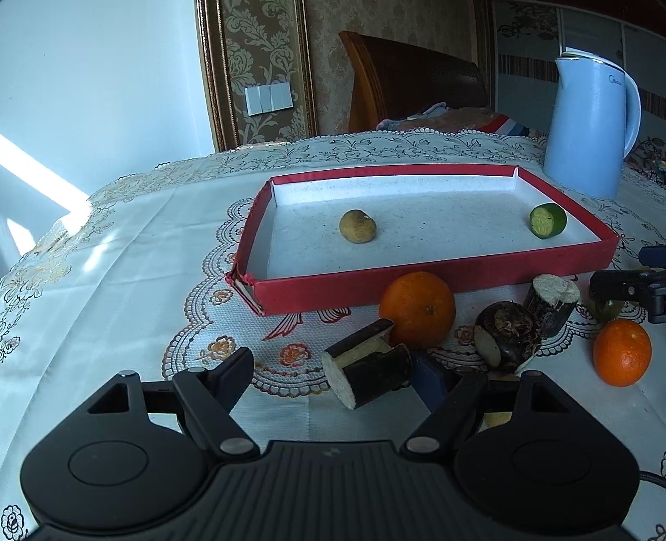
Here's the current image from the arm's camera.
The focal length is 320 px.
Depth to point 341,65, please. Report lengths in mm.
~1093 millimetres
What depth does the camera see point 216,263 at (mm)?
~256 millimetres
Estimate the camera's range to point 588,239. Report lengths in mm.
~236 millimetres
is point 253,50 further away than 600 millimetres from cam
yes
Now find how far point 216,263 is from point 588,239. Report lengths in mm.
~353 millimetres
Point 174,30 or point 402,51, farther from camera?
point 402,51
